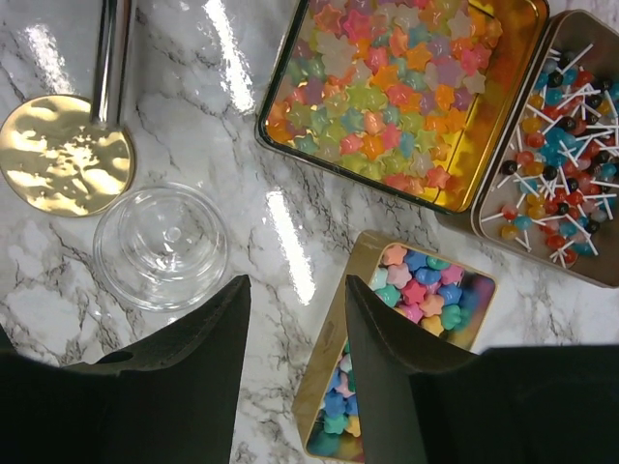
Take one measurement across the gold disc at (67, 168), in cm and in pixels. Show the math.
Real size: about 8.2 cm
Endpoints: (67, 95), (67, 216)
Size in the image = 216 - 95 = 121 px
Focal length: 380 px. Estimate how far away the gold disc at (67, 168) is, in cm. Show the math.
Distance from the camera = focal length * real size / size in the image = 380 * 8.2 / 121 = 25.8 cm
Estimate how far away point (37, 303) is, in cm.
28.1
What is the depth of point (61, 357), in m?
0.29
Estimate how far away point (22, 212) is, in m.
0.27
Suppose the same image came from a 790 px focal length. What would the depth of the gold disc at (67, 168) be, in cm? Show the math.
Distance from the camera = focal length * real size / size in the image = 790 * 8.2 / 121 = 53.5 cm
